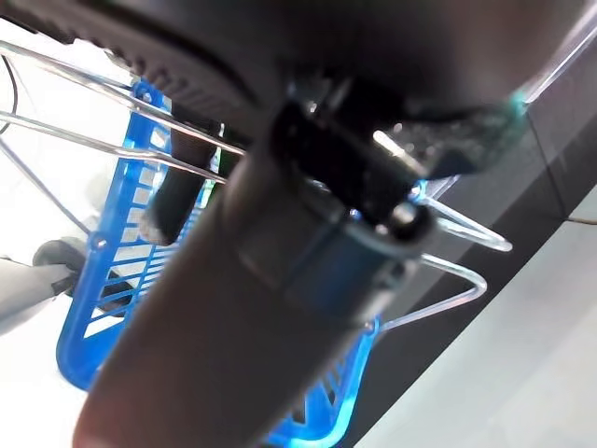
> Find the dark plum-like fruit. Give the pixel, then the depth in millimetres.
The camera can't see the dark plum-like fruit from here.
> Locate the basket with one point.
[112, 251]
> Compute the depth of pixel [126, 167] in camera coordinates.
211 millimetres
